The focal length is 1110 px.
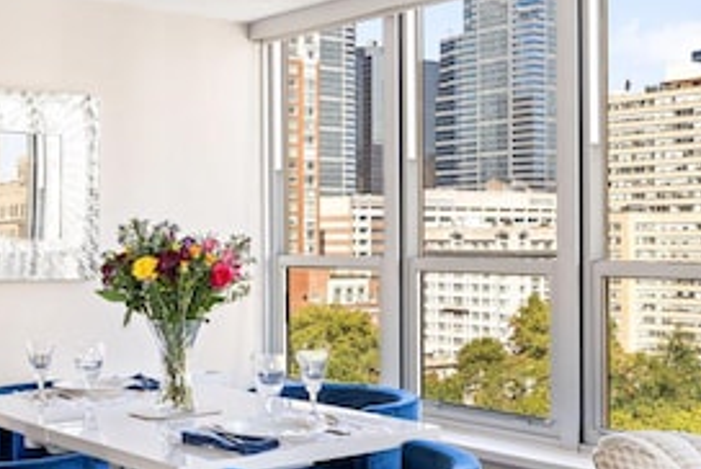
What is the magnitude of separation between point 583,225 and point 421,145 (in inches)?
38.8

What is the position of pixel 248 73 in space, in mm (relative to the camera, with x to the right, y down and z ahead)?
(-520, -817, 5585)

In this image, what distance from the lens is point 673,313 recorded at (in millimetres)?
3944

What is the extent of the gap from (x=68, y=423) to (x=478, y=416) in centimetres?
206

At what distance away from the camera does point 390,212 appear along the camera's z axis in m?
5.01

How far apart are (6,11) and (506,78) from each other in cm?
214

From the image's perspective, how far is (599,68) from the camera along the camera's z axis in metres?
4.18

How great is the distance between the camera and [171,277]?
324cm

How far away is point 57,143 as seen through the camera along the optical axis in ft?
15.8

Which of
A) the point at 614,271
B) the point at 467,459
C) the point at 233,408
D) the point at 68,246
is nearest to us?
the point at 467,459

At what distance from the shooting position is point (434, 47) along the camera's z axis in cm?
486

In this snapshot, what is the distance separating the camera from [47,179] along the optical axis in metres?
4.78

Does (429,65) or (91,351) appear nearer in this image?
(91,351)

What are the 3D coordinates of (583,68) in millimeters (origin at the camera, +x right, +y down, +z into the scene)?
(862, -619, 4196)

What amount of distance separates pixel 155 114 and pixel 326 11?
934 mm

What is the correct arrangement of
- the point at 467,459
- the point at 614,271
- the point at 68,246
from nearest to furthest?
the point at 467,459, the point at 614,271, the point at 68,246

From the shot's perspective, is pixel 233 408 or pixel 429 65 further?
pixel 429 65

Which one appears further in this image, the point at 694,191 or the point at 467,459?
the point at 694,191

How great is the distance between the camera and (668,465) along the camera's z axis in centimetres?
180

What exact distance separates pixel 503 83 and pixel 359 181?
3.17 ft

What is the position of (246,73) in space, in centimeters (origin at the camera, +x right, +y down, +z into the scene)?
(-53, -81, 557)

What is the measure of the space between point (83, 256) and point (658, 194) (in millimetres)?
2457

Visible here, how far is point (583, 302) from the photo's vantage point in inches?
165
